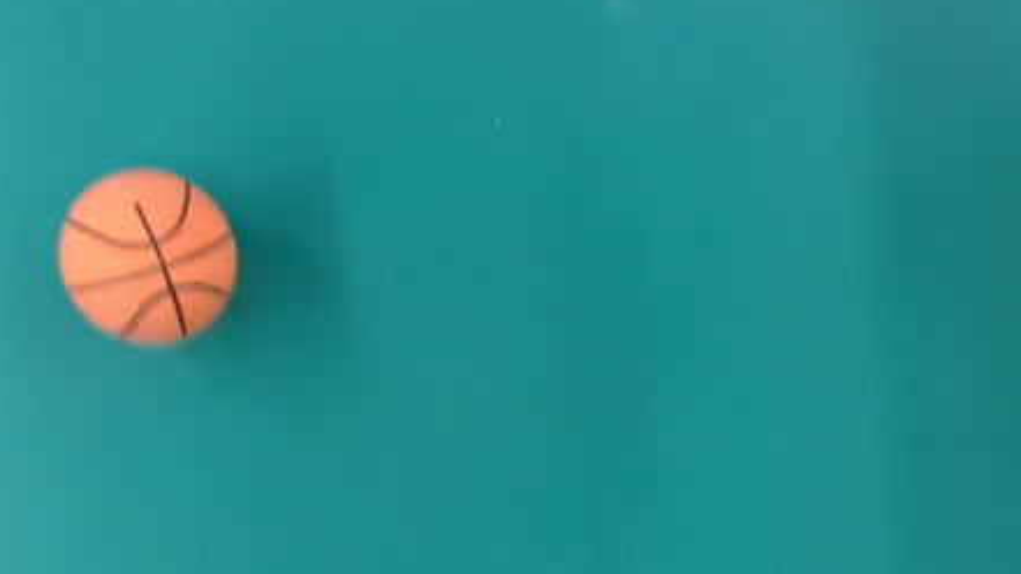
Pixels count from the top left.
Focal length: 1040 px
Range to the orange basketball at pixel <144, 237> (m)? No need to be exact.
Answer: roughly 0.36 meters
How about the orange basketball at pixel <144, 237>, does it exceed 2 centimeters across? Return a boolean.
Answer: true
